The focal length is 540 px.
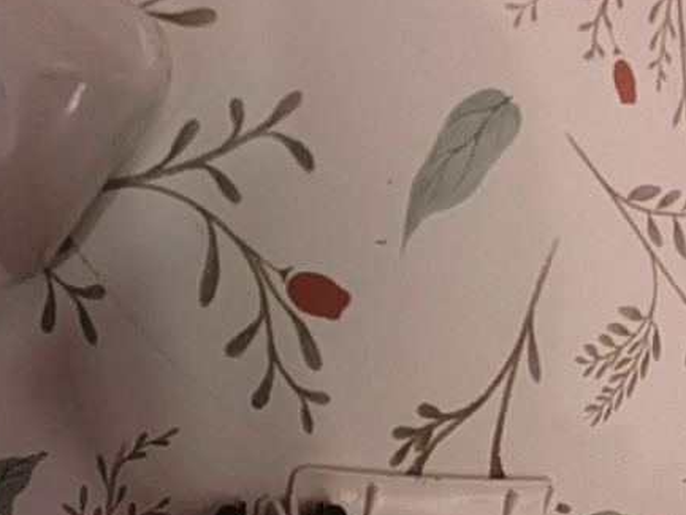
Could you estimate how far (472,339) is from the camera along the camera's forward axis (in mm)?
94

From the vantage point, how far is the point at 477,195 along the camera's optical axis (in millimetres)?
90

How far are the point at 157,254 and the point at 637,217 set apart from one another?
3.50 inches

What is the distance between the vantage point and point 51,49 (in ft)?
0.188

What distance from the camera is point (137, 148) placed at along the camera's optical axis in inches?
3.17

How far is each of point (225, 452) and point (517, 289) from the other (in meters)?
0.060

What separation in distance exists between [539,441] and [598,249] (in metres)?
0.039

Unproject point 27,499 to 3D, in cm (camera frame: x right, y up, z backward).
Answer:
(-6.2, -5.0, -8.8)

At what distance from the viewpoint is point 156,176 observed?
82 mm

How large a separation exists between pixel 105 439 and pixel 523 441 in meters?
0.080

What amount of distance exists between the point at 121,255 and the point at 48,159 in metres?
0.025

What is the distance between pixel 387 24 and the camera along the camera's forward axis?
0.271ft

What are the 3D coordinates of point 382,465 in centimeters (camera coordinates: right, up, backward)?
(0.8, -3.9, -9.7)

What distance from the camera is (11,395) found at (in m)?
0.084

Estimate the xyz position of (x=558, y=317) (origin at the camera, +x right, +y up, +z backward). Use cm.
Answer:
(4.1, -1.1, -9.6)

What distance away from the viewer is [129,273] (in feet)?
0.275

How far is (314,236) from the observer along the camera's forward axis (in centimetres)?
8.7

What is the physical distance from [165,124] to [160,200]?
0.040 ft
